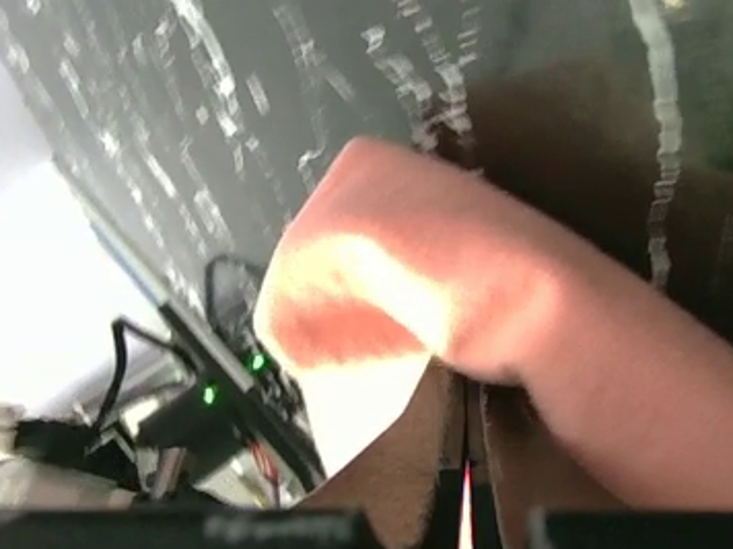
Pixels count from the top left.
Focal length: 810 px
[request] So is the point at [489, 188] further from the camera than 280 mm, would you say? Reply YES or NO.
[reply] NO
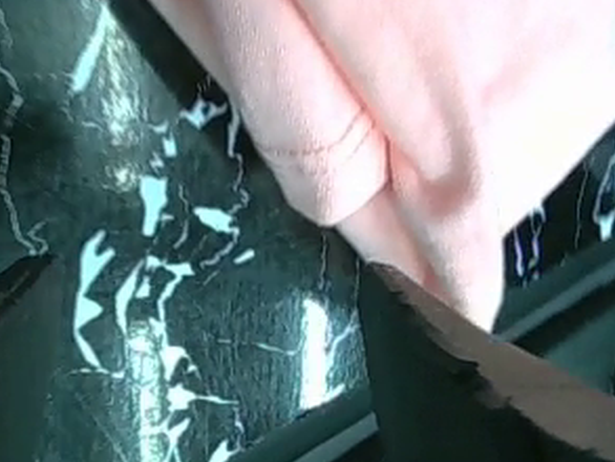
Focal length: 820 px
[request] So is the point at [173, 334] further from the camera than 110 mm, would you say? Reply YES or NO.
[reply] YES
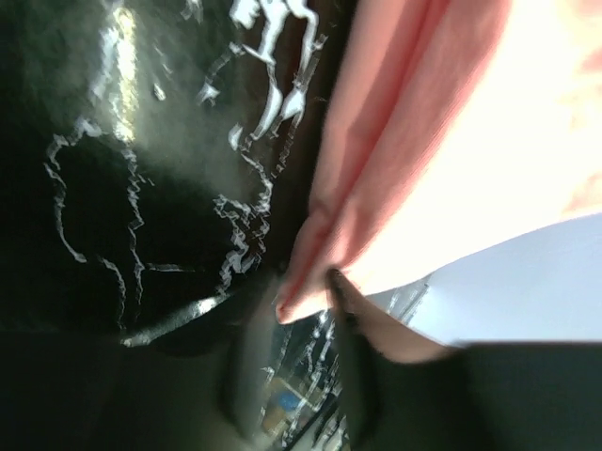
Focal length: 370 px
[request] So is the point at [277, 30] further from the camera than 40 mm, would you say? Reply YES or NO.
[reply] YES
